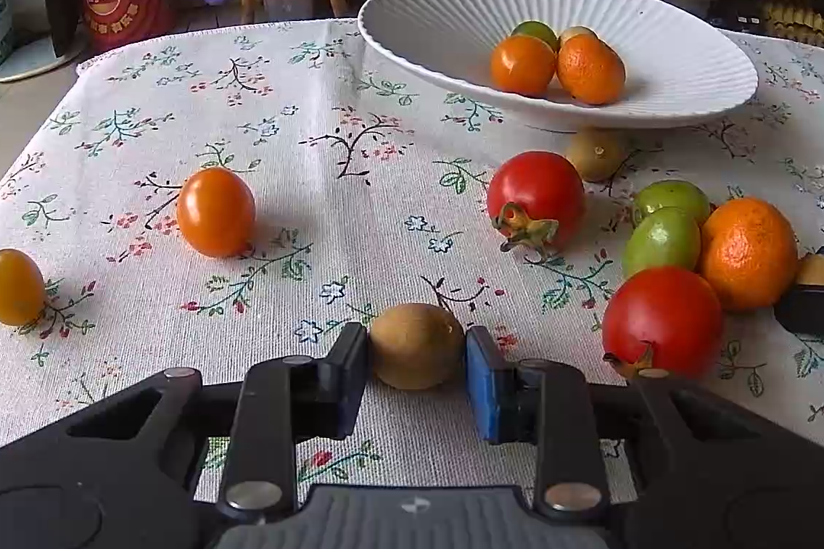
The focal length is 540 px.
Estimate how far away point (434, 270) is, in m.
0.185
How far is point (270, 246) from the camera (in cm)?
19.1
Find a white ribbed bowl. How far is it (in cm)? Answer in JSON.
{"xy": [685, 59], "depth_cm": 26.1}
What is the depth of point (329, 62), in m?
0.289
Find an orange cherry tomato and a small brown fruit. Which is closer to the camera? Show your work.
Orange cherry tomato: pixel (215, 212), depth ≈ 17.6 cm
Small brown fruit: pixel (417, 346), depth ≈ 13.3 cm
Compare the depths: 13.3 < 17.6
Closer: small brown fruit
